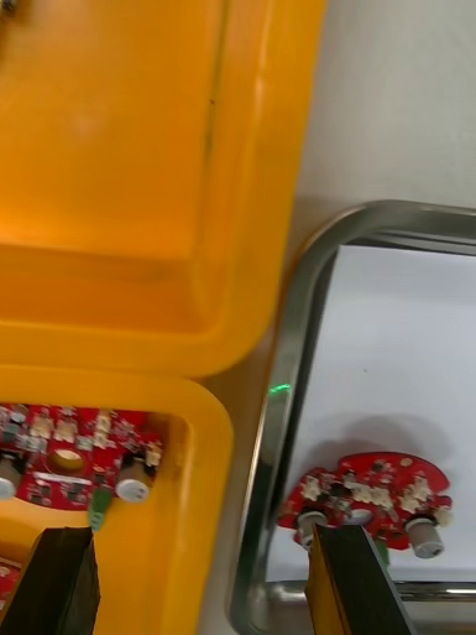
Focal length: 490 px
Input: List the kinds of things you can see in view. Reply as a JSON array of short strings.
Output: ["orange plastic trays", "metal tray", "red circuit boards", "pale tabletop", "gripper fingers"]
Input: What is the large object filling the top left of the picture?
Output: It is an orange plastic tray.
Input: camera to the point at (x=12, y=479) distance pls
I need it in cm.
Output: 22.1 cm
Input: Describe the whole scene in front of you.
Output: Your gripper fingers are at the bottom of the view, above a pale surface holding two orange plastic containers on the left and a metal tray with a white base on the right. A red circuit board with small white and silver components lies in the metal tray. More red circuit boards are in the lower orange container.
